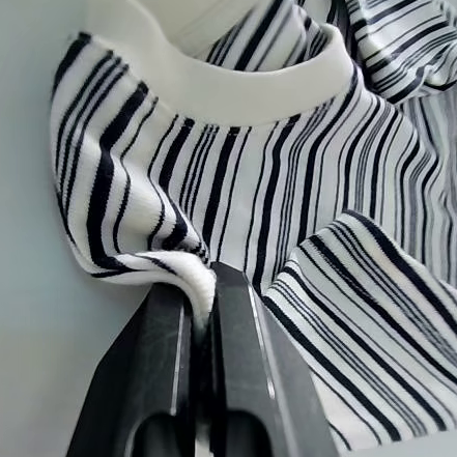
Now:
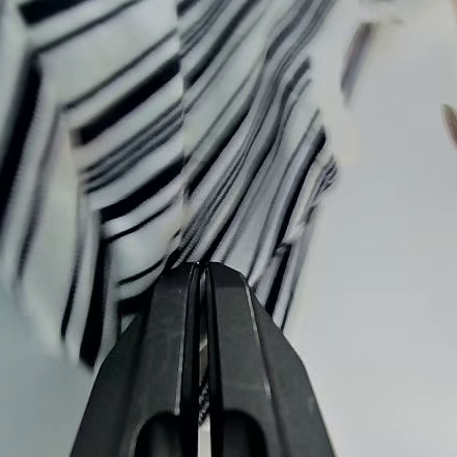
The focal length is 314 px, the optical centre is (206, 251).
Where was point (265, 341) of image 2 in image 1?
on the gripper
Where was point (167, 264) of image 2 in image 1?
moved
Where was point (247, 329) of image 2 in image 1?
on the gripper
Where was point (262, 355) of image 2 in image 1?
on the gripper
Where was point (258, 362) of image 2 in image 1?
on the gripper
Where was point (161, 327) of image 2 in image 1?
on the gripper
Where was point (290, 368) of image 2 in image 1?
on the gripper
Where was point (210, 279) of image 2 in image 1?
on the gripper
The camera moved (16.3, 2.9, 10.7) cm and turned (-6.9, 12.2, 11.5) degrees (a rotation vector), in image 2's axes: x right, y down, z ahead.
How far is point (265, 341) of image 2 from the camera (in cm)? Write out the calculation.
Same point in image 1: it moves with the camera, so can't triangulate
Estimated depth ≈ 6.4 cm
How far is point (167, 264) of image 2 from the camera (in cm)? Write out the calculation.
Same point in image 1: it moved, so can't triangulate
Estimated depth ≈ 8.6 cm
